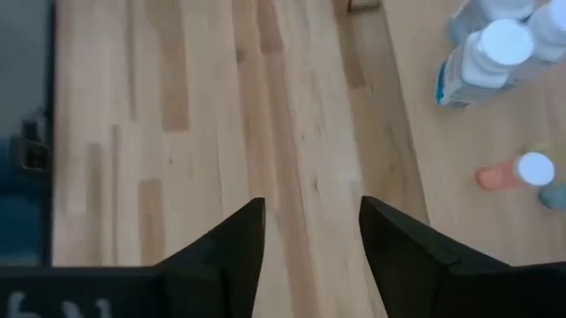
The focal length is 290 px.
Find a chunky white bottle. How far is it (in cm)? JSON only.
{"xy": [496, 49], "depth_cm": 22.4}
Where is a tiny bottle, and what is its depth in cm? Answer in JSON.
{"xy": [529, 170], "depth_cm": 22.7}
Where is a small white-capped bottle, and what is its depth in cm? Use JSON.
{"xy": [546, 21], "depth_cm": 22.9}
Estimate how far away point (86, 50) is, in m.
0.512
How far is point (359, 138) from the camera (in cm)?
45.3
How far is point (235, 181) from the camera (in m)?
0.450
